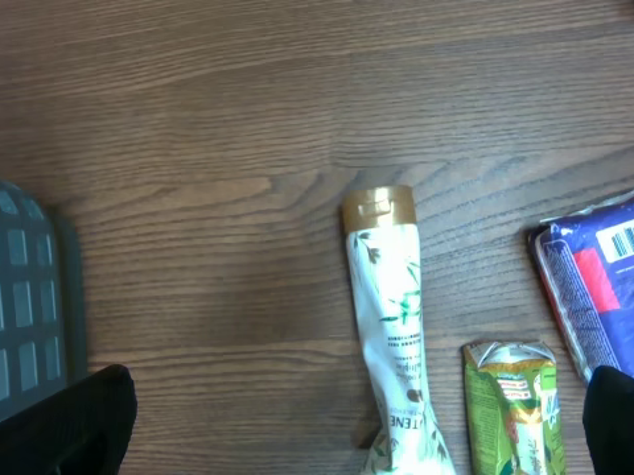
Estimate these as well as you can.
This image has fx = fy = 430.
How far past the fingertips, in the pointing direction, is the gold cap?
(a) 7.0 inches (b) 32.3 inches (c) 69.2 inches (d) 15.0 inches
(a) 7.0 inches
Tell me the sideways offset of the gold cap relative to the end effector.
right 0.7 inches
